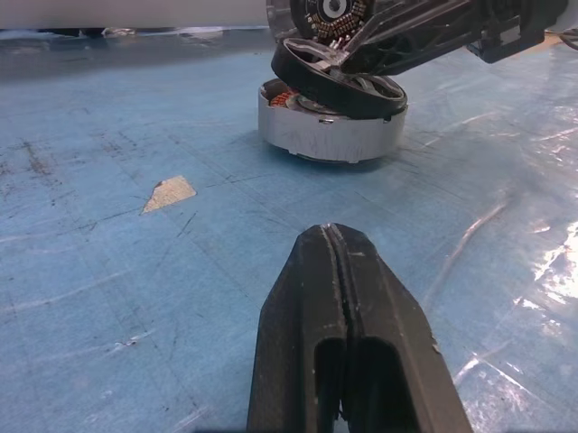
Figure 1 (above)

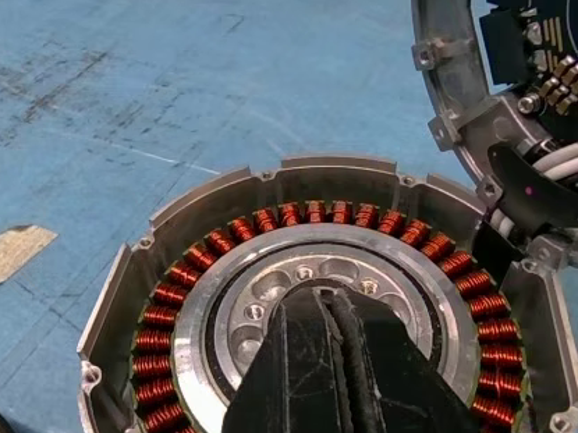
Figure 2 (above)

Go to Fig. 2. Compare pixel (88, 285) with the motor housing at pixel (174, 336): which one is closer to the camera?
the motor housing at pixel (174, 336)
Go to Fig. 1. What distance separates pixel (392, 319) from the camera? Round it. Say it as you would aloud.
six centimetres
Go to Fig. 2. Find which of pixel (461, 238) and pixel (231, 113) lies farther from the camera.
pixel (231, 113)
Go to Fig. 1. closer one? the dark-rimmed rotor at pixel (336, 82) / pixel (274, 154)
the dark-rimmed rotor at pixel (336, 82)
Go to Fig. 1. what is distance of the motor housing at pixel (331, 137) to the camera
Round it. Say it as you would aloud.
twenty centimetres
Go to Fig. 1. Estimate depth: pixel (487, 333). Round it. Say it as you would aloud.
twelve centimetres
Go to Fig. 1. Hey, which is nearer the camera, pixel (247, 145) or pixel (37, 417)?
pixel (37, 417)
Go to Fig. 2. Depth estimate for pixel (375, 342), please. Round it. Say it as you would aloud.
seven centimetres
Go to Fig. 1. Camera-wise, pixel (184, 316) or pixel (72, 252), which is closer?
pixel (184, 316)
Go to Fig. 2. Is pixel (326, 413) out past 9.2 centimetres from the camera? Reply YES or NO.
NO
